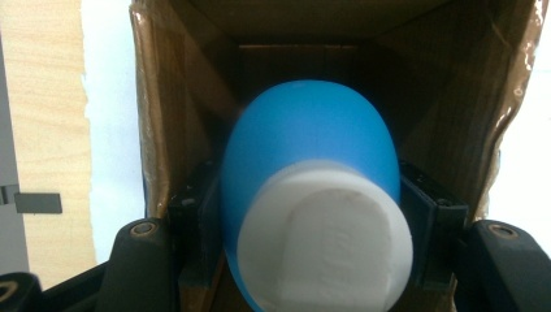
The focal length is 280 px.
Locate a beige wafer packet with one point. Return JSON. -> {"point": null}
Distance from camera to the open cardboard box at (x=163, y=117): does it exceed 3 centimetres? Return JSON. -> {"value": true}
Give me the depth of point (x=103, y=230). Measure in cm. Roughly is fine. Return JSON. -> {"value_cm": 27}
